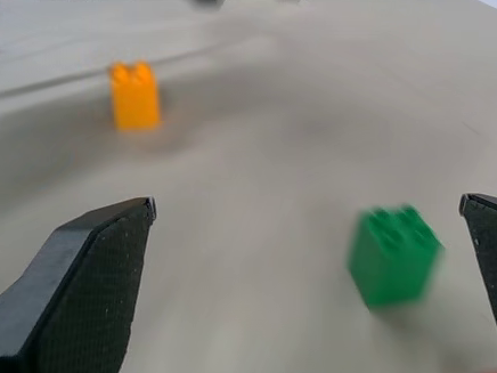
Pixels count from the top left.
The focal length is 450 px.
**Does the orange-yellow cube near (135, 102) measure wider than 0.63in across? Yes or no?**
yes

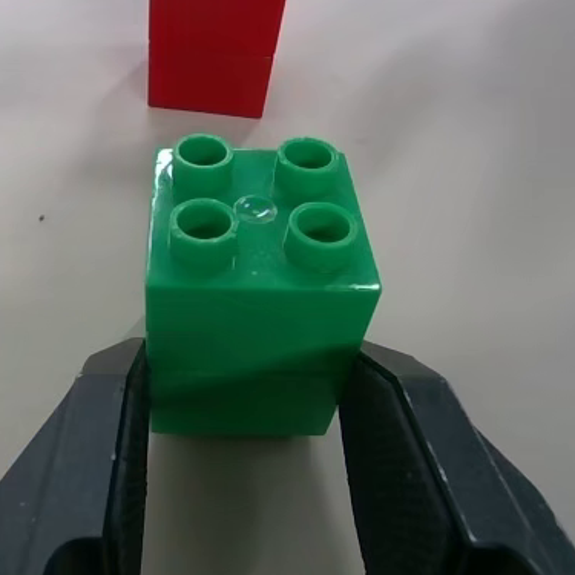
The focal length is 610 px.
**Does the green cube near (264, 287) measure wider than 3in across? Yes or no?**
no

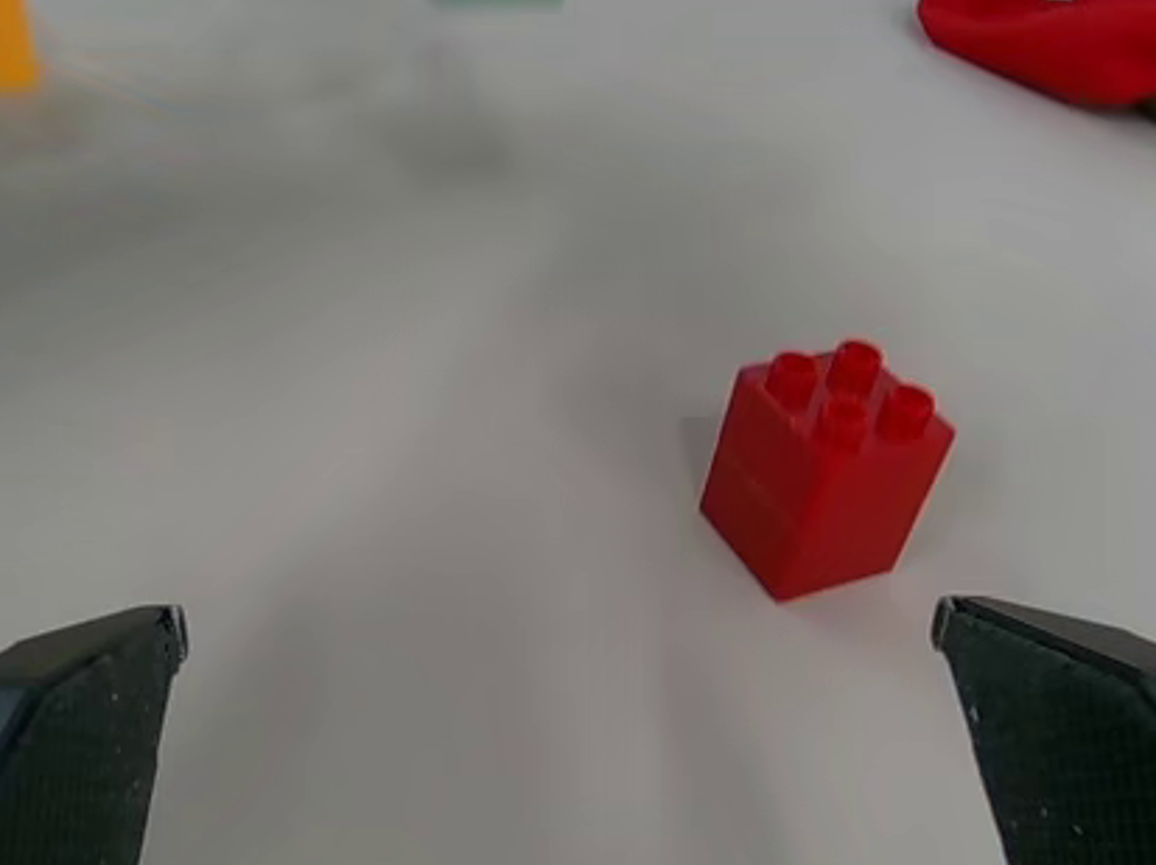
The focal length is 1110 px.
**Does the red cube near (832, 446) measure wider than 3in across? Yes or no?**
no

